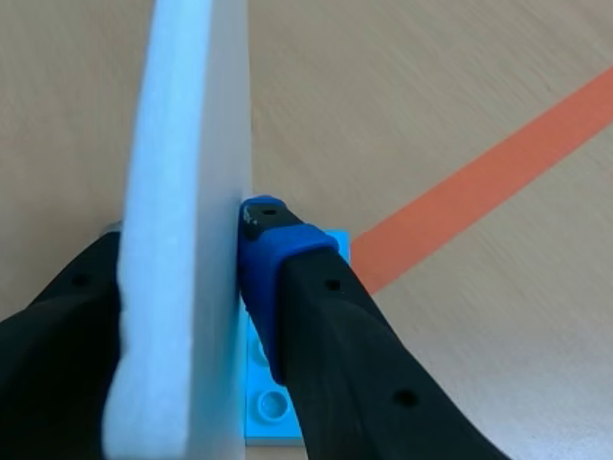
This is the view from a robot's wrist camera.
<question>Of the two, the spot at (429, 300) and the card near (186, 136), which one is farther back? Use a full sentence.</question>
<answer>As for the spot at (429, 300) and the card near (186, 136), the farther away is the spot at (429, 300).</answer>
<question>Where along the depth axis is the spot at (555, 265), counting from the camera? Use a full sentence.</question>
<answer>The distance from the camera to the spot at (555, 265) is 0.217 m.</answer>
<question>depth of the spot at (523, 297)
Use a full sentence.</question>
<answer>The distance between the lens and the spot at (523, 297) is 0.210 m.</answer>
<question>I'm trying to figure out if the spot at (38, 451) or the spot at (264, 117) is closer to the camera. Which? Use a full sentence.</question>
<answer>Comparing the spot at (38, 451) with the spot at (264, 117), the nearer to the camera is the spot at (38, 451).</answer>
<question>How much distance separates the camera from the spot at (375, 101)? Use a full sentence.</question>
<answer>The camera is separated from the spot at (375, 101) by 0.246 m.</answer>
